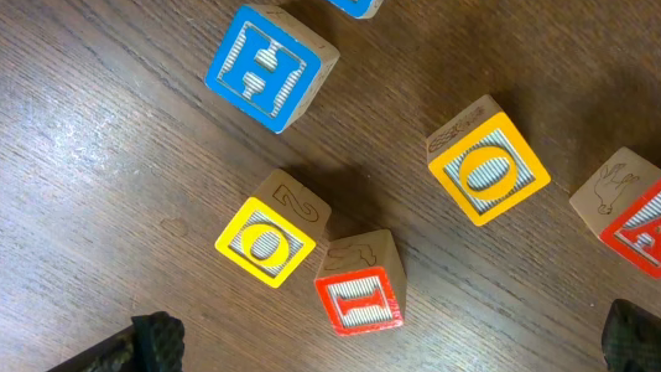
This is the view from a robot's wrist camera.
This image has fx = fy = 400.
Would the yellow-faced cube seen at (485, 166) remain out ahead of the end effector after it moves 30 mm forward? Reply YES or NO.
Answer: YES
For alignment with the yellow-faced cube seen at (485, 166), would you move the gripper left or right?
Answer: Right, that's it.
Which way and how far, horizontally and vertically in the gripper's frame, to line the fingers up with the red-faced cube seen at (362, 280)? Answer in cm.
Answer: To line the gripper up with the red-faced cube seen at (362, 280) in its own frame, it should move 0.6 cm left and 2.7 cm down.
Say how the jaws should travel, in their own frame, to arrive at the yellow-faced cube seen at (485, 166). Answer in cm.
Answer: You'd move 3.5 cm right, 2.1 cm up and 5.2 cm forward.
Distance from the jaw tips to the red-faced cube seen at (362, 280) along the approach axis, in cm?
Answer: Around 5.3 cm forward.
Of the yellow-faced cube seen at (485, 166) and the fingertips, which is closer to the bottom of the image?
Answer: The fingertips are nearer the bottom of the image than the yellow-faced cube seen at (485, 166).
